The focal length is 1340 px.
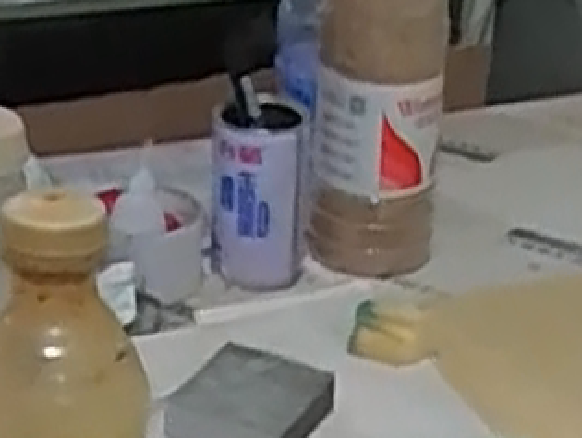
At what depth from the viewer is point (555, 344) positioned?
847mm

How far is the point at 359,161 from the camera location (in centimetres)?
94.3

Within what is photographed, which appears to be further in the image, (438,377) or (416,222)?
(416,222)

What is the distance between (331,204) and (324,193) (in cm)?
1.3

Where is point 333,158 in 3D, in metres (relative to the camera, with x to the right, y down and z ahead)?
(0.030, -0.043, 0.955)

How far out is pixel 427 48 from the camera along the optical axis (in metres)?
0.897

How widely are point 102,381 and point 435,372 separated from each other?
319 mm

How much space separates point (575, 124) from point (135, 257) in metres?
0.539

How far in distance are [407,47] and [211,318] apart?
223mm

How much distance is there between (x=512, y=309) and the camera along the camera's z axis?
2.928 ft

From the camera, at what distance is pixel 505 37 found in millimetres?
1968

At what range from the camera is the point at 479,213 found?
1108 millimetres

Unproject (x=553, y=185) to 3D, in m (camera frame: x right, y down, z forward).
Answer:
(0.226, -0.029, 1.148)

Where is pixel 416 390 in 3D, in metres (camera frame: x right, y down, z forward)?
(0.075, 0.103, 0.797)

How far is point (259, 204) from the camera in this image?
918mm

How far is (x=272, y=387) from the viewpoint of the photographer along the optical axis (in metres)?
0.767

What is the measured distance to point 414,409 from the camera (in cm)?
78.1

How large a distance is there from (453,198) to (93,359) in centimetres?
66.1

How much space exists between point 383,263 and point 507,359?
188mm
